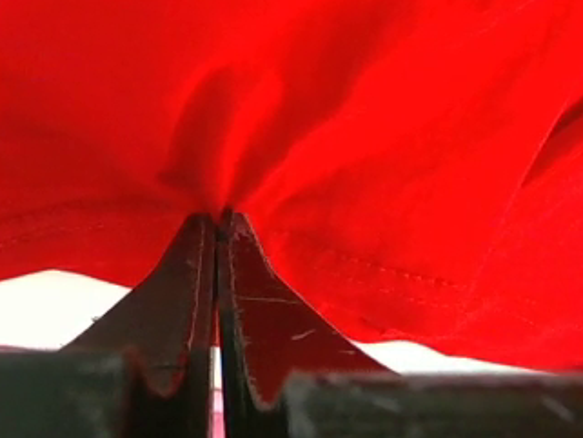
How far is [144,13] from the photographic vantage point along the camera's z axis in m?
0.11

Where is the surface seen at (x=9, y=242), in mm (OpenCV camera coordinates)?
(-61, 5, 148)

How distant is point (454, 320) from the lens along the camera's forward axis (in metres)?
0.20

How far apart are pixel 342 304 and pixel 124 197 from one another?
0.217 feet

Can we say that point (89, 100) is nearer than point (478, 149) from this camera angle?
Yes

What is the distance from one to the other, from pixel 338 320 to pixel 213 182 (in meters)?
0.06

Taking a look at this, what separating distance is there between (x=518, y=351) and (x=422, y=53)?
0.427 ft

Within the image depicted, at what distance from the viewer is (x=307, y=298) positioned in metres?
0.18

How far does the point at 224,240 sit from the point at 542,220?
9.4cm

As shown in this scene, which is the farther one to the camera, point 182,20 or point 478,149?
point 478,149

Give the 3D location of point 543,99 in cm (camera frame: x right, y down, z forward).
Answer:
(5.0, -2.4, 14.6)

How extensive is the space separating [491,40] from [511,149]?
0.093ft

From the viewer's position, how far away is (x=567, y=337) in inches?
9.00

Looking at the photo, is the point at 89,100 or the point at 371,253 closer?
the point at 89,100

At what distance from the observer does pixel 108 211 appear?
0.494ft

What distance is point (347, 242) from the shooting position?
6.81 inches

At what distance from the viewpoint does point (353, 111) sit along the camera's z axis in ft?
0.46

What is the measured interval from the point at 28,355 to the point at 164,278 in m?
0.07

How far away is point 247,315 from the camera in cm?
9.2

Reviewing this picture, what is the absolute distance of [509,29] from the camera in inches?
5.22

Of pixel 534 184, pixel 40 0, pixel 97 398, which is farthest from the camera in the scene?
pixel 534 184

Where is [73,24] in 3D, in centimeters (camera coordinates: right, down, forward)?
(-3.6, -3.2, 11.1)

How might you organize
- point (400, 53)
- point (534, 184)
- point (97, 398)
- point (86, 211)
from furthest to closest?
point (534, 184) → point (86, 211) → point (400, 53) → point (97, 398)
